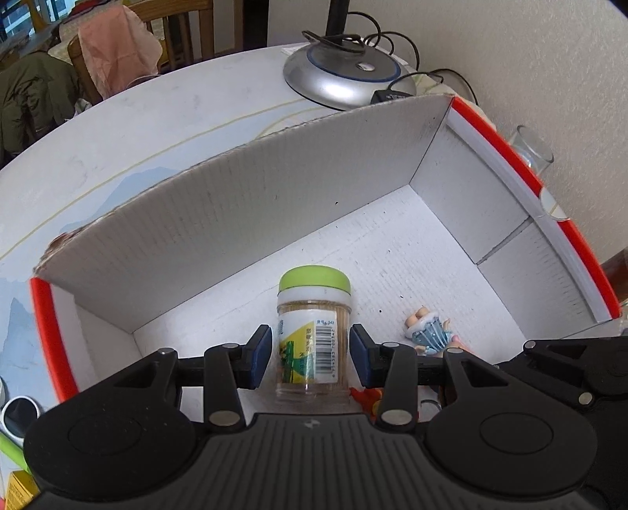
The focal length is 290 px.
For this image, determine the depth of the spot at (434,257).
a) 12 centimetres
b) 24 centimetres

b

Could you estimate how far the spot at (437,306) is from the camera?
a) 22 centimetres
b) 14 centimetres
c) 9 centimetres

a

Depth check: is the spot at (162,128) in front of the spot at (475,166) from the camera's point of view?
a) No
b) Yes

a

What's the camera's distance to the spot at (77,263)?
a) 16 centimetres
b) 10 centimetres

b

The spot at (252,55) is less than 20 centimetres from camera, true?
a) Yes
b) No

b

